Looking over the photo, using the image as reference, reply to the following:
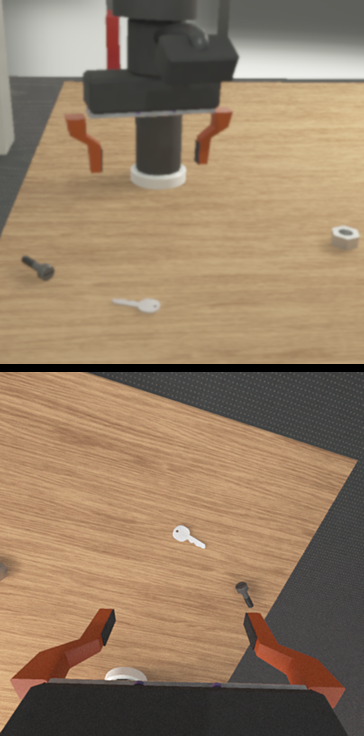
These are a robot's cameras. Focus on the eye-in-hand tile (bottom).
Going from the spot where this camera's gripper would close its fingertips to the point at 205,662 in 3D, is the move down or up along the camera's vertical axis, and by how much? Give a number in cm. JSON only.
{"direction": "down", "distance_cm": 17.7}

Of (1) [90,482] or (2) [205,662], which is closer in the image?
(1) [90,482]

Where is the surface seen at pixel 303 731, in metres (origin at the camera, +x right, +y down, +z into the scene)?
(0.043, 0.062, 0.071)

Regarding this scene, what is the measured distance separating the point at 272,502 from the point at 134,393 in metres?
0.210

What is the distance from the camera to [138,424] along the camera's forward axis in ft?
0.762

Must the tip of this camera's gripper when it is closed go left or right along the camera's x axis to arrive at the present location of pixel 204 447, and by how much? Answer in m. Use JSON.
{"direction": "right", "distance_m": 0.029}

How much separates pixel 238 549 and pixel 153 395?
219mm

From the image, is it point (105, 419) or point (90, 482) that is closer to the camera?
point (105, 419)

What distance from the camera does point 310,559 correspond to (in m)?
1.181

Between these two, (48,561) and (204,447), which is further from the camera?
(48,561)

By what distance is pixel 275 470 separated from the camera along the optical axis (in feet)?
0.838

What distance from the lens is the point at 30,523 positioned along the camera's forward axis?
11.15 inches

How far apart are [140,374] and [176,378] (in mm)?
145

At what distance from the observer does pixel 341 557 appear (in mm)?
1177

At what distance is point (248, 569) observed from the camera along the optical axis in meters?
0.319

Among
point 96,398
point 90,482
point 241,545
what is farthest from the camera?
point 241,545

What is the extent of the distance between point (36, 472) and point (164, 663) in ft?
1.299

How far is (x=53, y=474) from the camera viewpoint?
25.5 centimetres

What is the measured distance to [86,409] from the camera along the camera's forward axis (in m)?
0.226

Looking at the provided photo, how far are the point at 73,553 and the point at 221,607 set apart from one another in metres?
0.255

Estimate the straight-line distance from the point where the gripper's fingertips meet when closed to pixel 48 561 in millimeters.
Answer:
262

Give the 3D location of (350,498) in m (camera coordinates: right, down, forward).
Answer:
(0.855, -0.282, 1.026)

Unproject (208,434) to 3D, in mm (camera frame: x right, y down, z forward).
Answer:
(31, -140, 237)

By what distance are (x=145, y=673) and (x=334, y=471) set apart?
48.3cm

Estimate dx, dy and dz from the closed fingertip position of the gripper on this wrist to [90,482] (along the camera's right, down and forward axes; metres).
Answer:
(-0.116, -0.138, 0.110)

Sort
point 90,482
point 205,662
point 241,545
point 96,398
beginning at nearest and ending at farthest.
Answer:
point 96,398
point 90,482
point 241,545
point 205,662

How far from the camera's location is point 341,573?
4.019 feet
